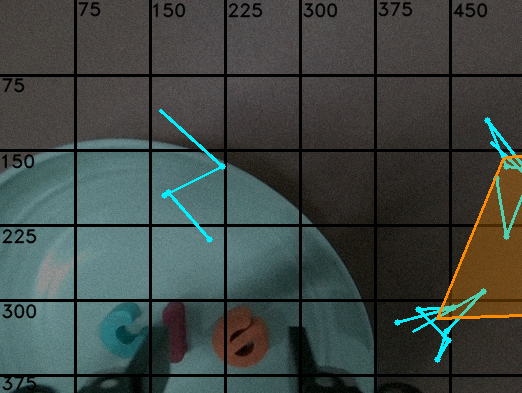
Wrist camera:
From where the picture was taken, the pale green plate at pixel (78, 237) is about 17.1 cm away.
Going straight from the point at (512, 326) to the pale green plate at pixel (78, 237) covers 19.6 cm.
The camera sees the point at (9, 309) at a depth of 17.9 cm.
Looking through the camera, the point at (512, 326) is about 17.2 cm away.
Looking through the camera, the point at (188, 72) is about 16.0 cm away.
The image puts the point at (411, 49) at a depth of 15.2 cm.
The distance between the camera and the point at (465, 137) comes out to 15.8 cm.
